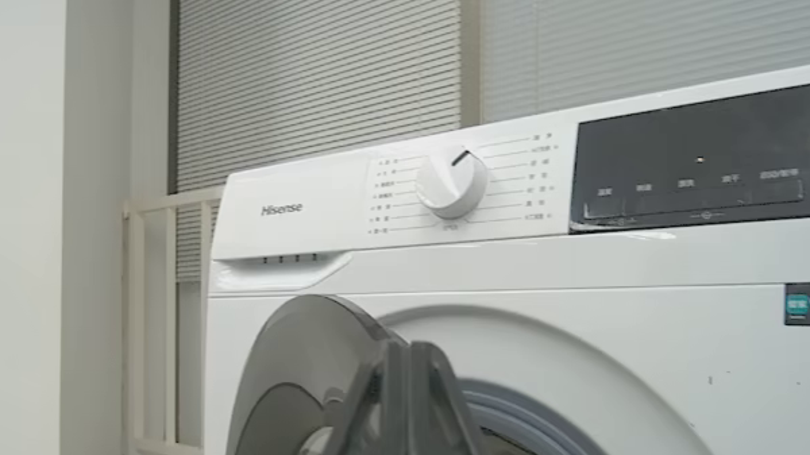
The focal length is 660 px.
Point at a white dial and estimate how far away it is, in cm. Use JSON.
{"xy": [455, 173], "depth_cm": 48.2}
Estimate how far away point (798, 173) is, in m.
0.36
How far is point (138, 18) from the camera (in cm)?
181.5
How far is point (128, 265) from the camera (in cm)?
178.6
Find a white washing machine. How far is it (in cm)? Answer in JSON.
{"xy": [652, 254], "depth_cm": 40.3}
